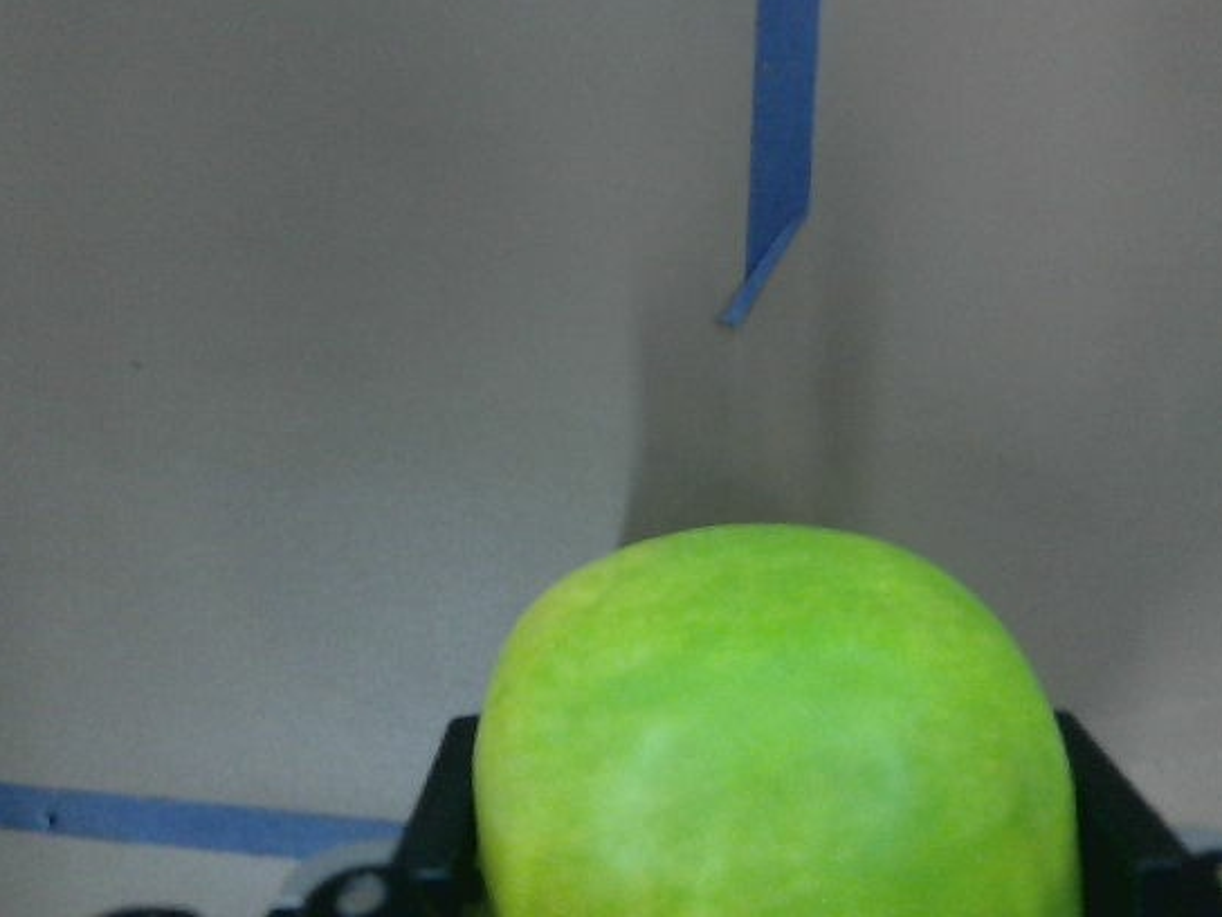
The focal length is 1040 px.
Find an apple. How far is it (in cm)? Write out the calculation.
Position in the image: (746, 720)
Endpoints: (481, 720), (1054, 720)
Apparent span = 1054 - 481 = 573 px
True span ≈ 7.5 cm
Depth = focal length · true span / apparent span = 1040 · 7.5 / 573 = 13.6 cm
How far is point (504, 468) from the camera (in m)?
0.179
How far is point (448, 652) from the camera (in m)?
0.184
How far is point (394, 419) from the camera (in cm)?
18.0
